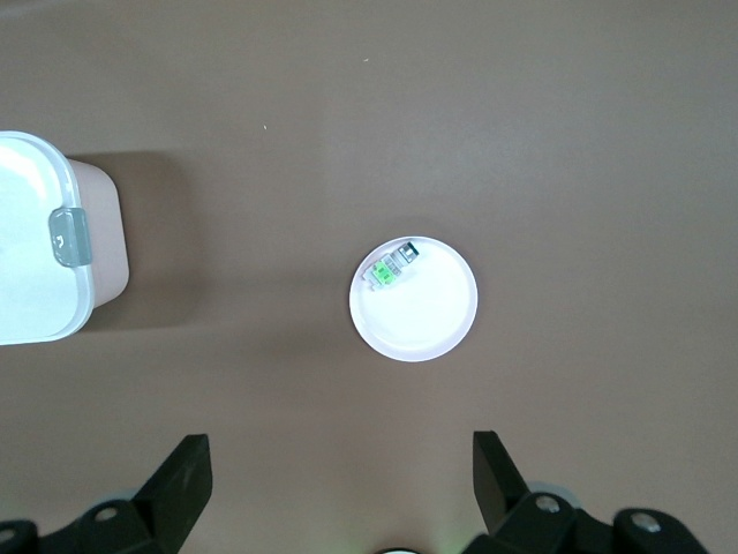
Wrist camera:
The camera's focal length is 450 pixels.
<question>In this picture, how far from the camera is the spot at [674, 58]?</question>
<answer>604 millimetres.</answer>
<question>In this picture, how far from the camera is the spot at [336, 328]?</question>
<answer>669 millimetres.</answer>
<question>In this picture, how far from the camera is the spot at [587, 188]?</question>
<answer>633 millimetres.</answer>
